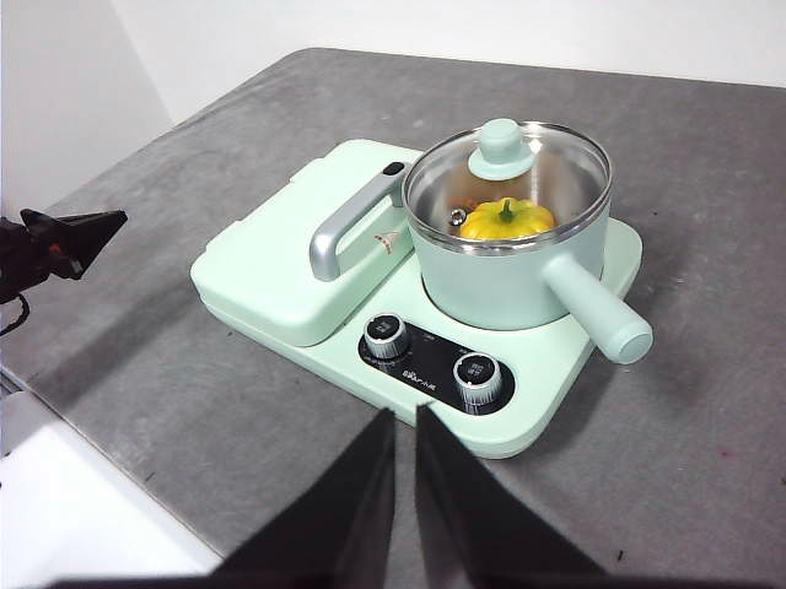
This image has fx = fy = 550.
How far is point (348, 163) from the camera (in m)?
0.594
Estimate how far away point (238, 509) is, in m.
0.434
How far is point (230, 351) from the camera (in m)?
0.557
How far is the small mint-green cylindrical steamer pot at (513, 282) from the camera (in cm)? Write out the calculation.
Actual span: about 14.2 cm
Edges: (422, 275), (606, 230)
Span in pixels = sqrt((606 - 422)^2 + (275 - 230)^2) = 189 px
Depth = focal length * actual span / span in pixels = 550 * 14.2 / 189 = 41.3 cm
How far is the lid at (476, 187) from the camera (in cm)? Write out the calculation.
Actual span: about 15.2 cm
Edges: (404, 187), (608, 187)
Span in pixels = 608 - 404 = 204 px
Depth = focal length * actual span / span in pixels = 550 * 15.2 / 204 = 41.0 cm
